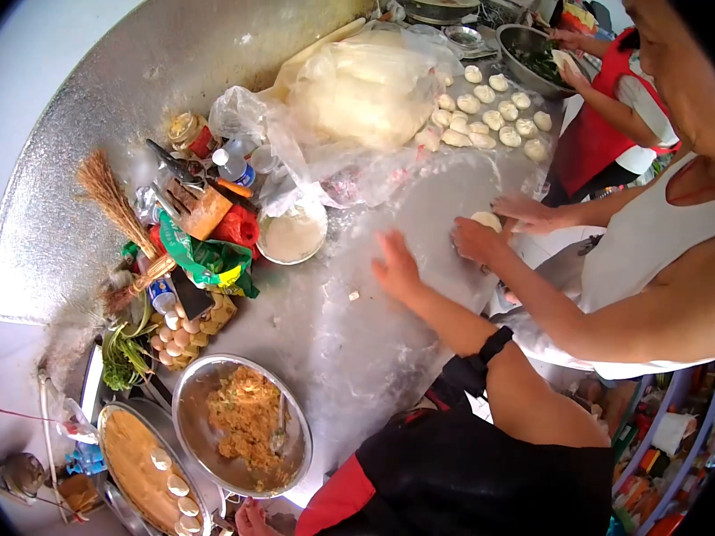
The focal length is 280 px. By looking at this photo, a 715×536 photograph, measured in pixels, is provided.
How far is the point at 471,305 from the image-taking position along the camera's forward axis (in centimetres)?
60.1

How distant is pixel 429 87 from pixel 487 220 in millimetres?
472

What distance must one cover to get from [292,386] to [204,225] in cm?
41.5

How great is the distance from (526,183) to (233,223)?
72.5cm

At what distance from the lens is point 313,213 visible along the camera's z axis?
61.1cm

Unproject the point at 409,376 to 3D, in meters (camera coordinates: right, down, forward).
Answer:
(0.116, 0.238, 0.561)

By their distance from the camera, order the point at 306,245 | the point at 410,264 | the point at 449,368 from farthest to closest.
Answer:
the point at 306,245 → the point at 410,264 → the point at 449,368

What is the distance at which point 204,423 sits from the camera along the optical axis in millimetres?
538

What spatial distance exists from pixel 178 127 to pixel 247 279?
1.373ft

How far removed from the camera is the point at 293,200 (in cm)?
55.3

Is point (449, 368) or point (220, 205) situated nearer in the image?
point (449, 368)

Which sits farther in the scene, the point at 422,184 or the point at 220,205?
the point at 422,184

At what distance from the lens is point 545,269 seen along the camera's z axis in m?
0.737

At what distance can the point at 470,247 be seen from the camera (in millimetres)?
539

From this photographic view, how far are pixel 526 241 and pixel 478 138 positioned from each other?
0.994m

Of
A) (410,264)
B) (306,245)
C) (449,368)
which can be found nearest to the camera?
(449,368)

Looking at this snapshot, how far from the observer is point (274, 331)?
0.616 m

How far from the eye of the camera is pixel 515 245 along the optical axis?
1.475 metres

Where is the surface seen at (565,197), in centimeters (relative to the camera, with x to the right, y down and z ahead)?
(98.6, -33.2, 99.4)

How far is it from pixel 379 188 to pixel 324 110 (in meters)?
0.263

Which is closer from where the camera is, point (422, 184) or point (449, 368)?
point (449, 368)

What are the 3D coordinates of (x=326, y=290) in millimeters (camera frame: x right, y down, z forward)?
(-71, 51, 626)

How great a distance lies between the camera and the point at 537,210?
1.738 ft
